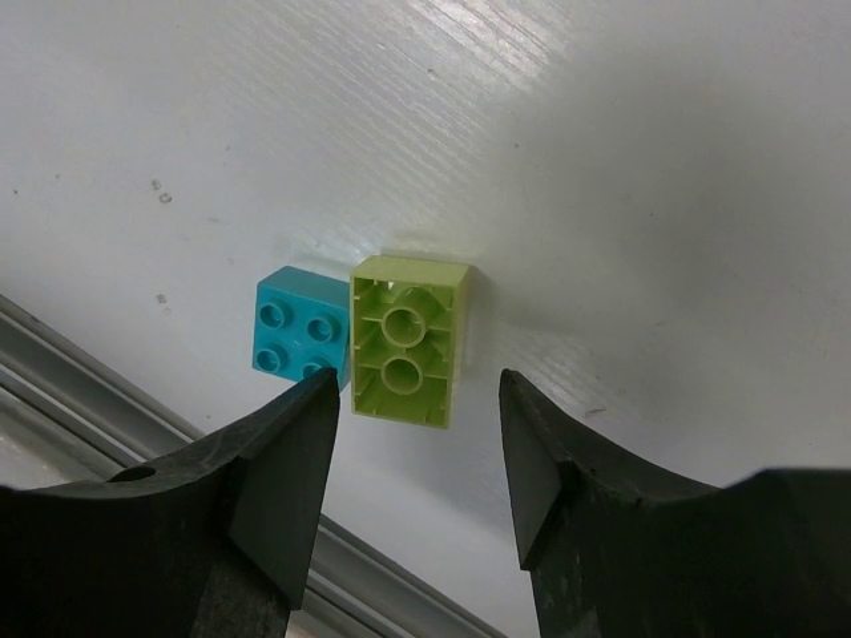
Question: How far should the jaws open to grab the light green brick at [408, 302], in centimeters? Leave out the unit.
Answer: 3.2

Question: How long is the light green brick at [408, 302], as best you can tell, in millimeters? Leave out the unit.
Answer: 49

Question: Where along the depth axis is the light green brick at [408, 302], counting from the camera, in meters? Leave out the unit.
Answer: 0.148

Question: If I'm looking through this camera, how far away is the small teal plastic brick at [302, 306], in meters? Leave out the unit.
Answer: 0.158

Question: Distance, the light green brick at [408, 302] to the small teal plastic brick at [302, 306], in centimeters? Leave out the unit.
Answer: 3.4

